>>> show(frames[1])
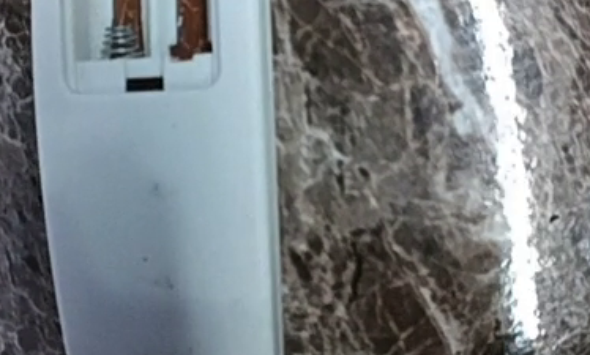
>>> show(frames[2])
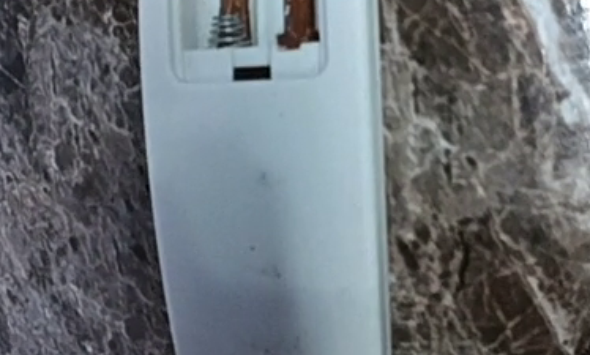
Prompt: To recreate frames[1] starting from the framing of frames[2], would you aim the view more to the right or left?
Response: right

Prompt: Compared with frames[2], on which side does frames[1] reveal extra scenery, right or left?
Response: right

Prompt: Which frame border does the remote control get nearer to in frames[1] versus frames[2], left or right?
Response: left

